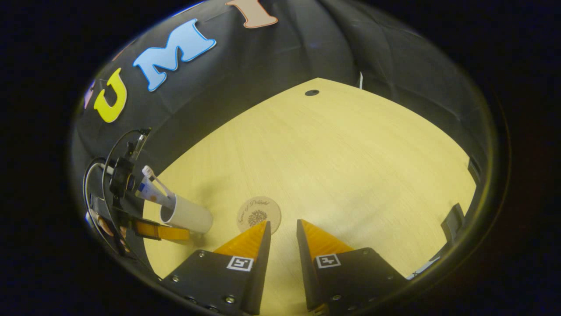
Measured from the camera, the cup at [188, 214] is 8.3 inches away.
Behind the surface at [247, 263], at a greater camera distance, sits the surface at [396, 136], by 6.7 inches.
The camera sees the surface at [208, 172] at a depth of 15.6 inches.
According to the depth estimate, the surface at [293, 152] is 12.4 inches from the camera.
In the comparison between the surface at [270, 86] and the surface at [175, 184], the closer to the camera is the surface at [175, 184].
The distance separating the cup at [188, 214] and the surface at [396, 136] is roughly 18.8 inches.
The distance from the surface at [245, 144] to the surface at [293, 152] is 6.6 inches.
